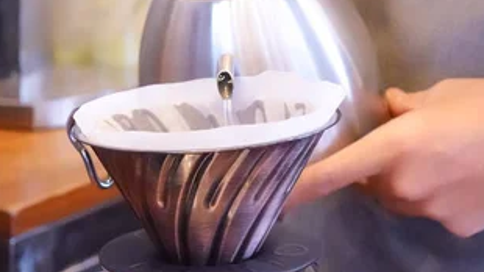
Is the metal dripper holder at (208, 155) more than 86 millimetres wide, edge to edge? Reply YES or NO. YES.
Okay, and how long is the white paper filter in millimetres? Number only. 126
Range to the white paper filter in millimetres? Number only. 984
Say which is nearer to the lens: the stainless steel container at (261, 17) or the metal dripper holder at (208, 155). metal dripper holder
